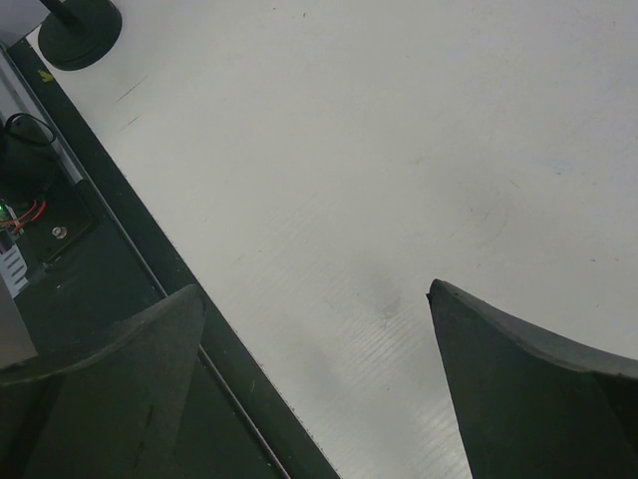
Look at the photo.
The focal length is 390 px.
Seen from the camera, the point at (206, 21) lies at a depth of forty-seven centimetres.
The point at (461, 380) and the point at (181, 84) differ in depth, and the closer of them is the point at (461, 380).
The point at (423, 157) lies at roughly thirty-five centimetres from the camera.
Looking through the camera, the point at (132, 332) is about ten centimetres away.
From where the picture was taken, the point at (51, 257) is about forty centimetres away.
In this image, the depth of the point at (321, 27) is roughly forty-three centimetres.
